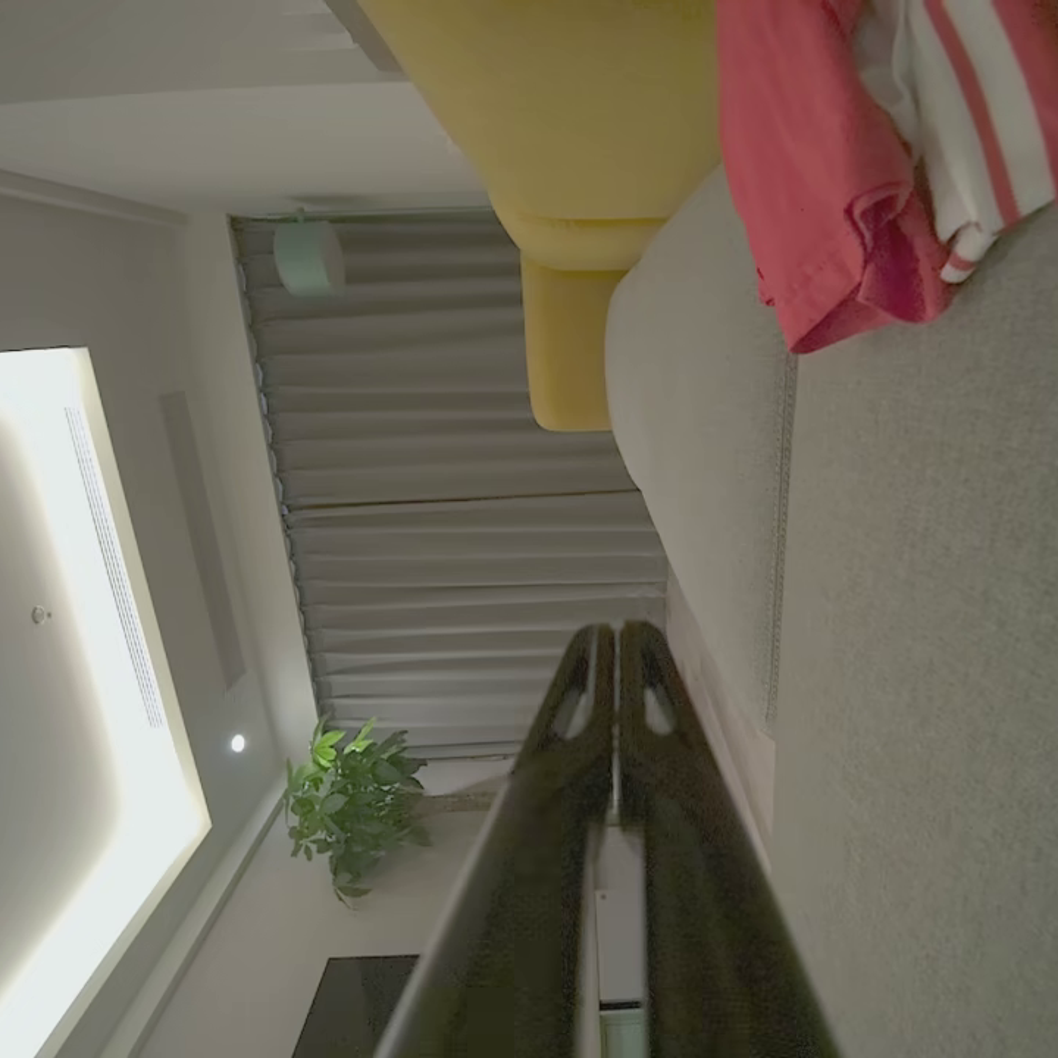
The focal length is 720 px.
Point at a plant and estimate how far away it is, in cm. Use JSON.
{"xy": [350, 798], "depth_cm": 339.4}
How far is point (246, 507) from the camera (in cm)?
370.4
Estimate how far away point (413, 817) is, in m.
3.68
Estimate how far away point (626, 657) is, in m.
0.10
